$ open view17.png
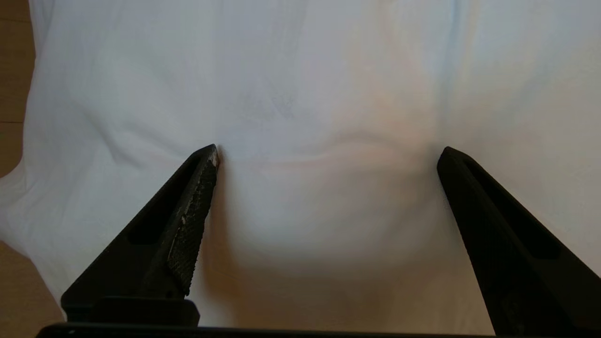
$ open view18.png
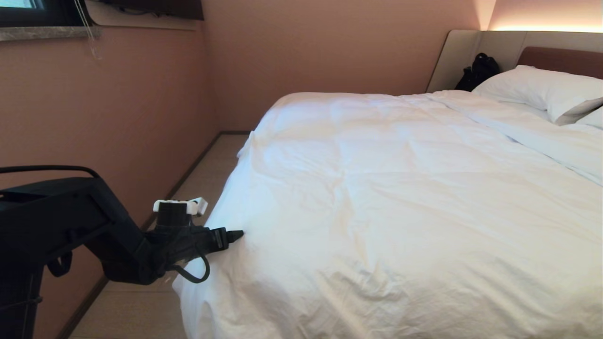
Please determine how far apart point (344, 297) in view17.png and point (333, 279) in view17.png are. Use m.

Approx. 0.007 m.

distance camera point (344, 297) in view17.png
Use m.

Approx. 0.106 m.

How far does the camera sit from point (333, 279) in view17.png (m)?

Approx. 0.107 m.

